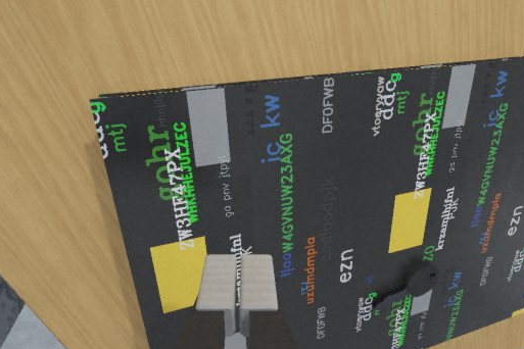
In the direction the gripper is pointing, how far off is the key at <411, 284>? Answer: 2.1 in.
Is the book at <345, 201> within a radius of 2 in around the gripper fingertips? Answer: No.
displacement to pixel <336, 347>, fingertip origin, gripper axes Answer: 2.0 in to the right; 3.7 in down; 1.8 in forward.
How far is the fingertip position from pixel <46, 154>? Answer: 3.1 in.
So if I just push forward from here, do I pass within 2 in of the key at <411, 284>? Answer: No.
